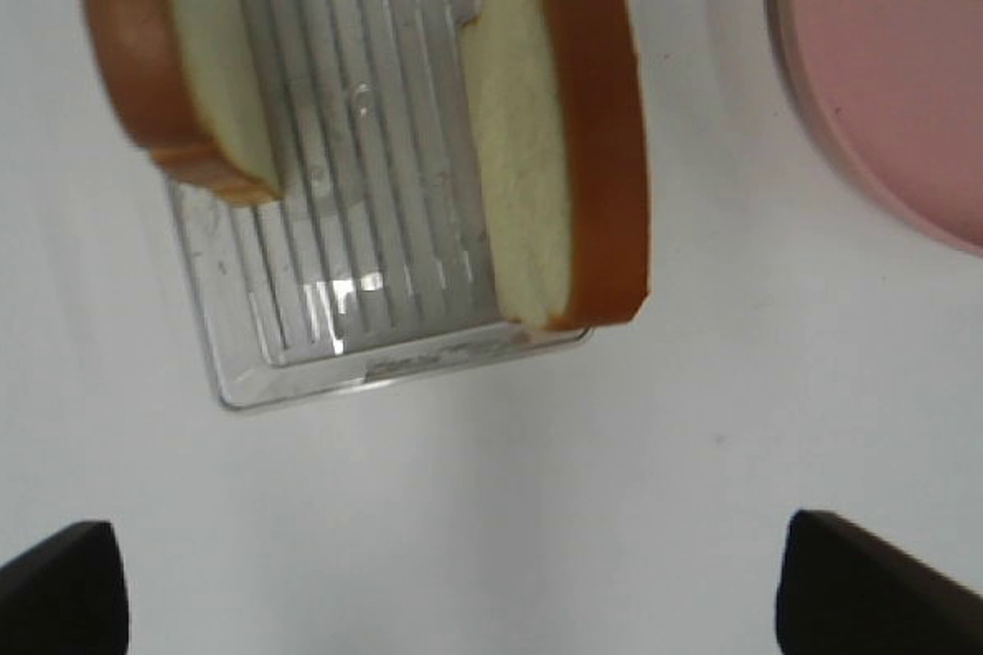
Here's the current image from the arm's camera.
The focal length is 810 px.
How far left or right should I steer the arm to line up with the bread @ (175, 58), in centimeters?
6.4 centimeters to the left
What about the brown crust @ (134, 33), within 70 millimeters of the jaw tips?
No
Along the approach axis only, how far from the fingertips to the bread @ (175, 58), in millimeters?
Roughly 107 millimeters
